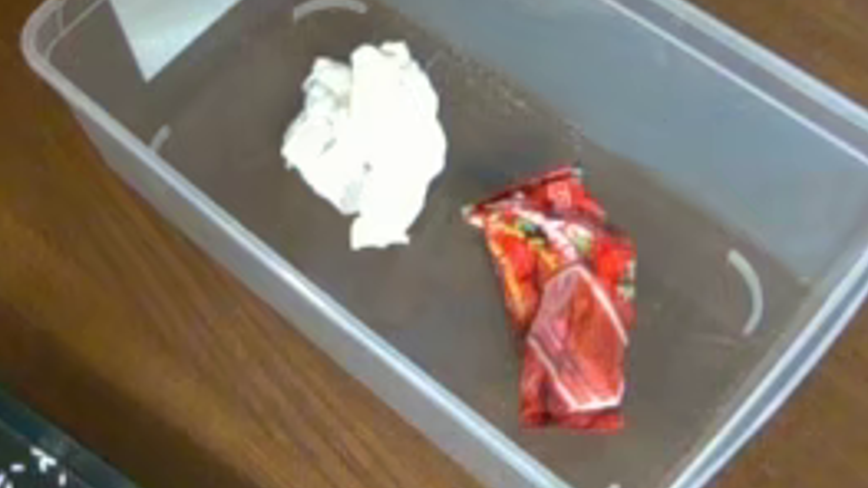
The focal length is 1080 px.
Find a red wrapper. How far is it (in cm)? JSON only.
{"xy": [562, 255], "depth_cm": 44.0}
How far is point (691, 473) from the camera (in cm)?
33.7
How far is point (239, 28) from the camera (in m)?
0.546
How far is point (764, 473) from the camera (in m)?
0.427
